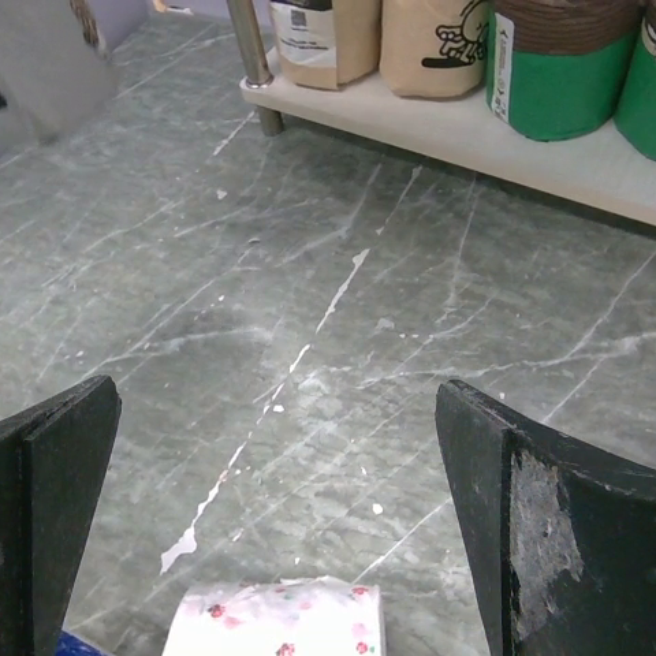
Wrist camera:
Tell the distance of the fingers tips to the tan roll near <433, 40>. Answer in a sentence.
The tan roll near <433, 40> lies roughly 0.40 m from the fingertips.
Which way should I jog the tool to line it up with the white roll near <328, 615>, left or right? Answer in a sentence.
Relative to my fingers, the white roll near <328, 615> is on my right.
